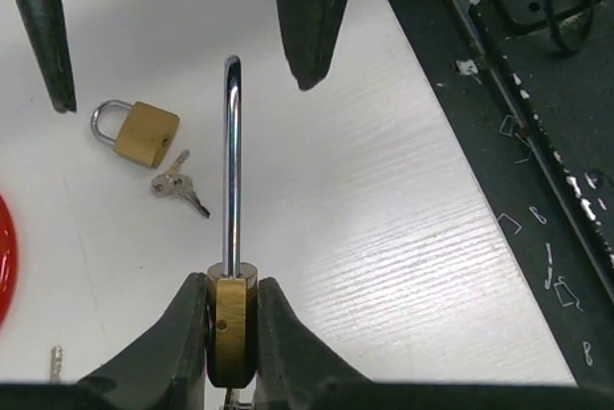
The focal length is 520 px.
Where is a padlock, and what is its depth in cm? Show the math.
Location: (149, 129)
Edge pixels: (122, 155), (142, 102)
Apparent size = √((142 − 122)² + (155 − 102)²) = 57 px
True size ≈ 3.7 cm
Depth = focal length × true size / apparent size = 520 × 3.7 / 57 = 33.8 cm
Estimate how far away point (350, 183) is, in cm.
30.6
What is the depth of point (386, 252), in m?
0.294
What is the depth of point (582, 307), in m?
0.283
